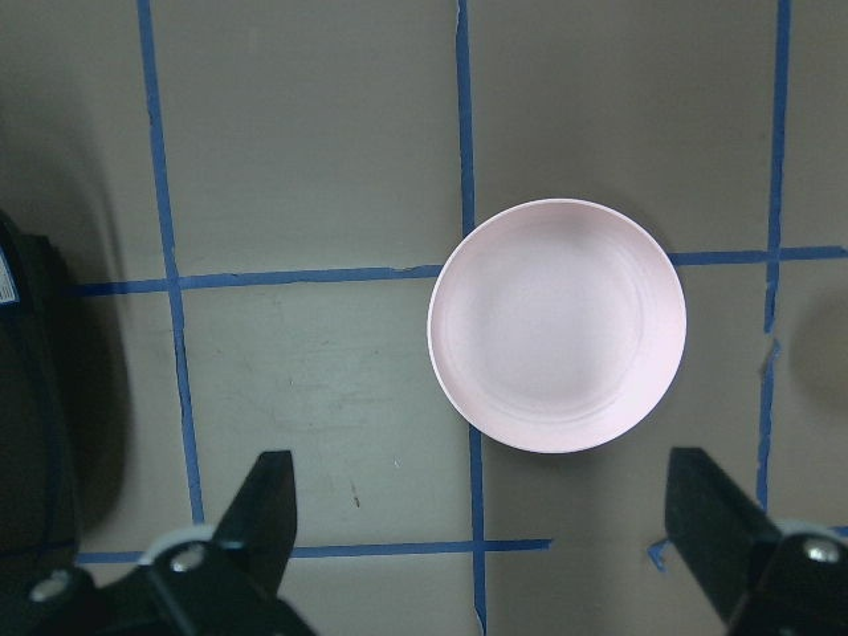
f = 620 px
Relative to the jaws, the side-to-side position of the plate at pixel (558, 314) is 0.080 meters to the right.
The forward offset of the plate from the gripper's fingertips along the tool axis is 0.342 meters.
